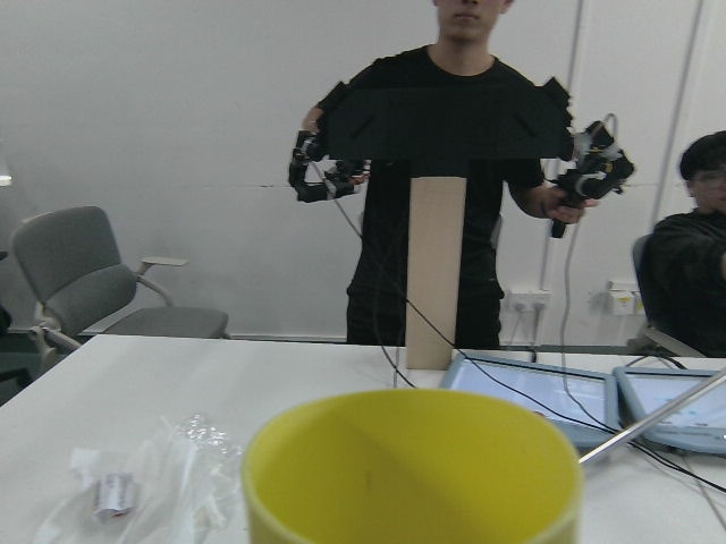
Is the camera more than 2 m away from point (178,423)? No.
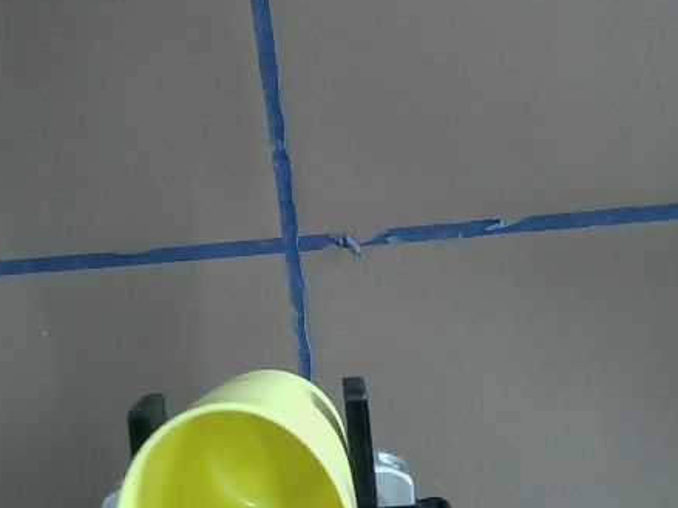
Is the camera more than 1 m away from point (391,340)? No.
